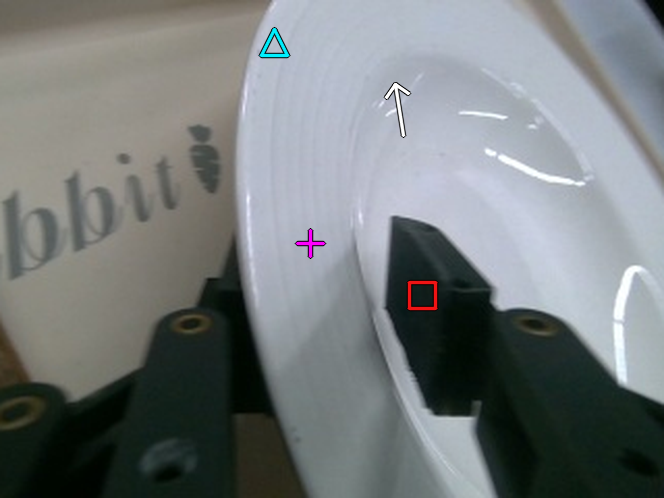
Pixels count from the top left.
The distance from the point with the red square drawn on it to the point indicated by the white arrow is seven centimetres.
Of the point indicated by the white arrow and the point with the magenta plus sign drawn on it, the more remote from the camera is the point indicated by the white arrow.
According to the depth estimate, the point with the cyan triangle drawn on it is nine centimetres from the camera.
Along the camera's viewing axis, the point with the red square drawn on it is eight centimetres out.
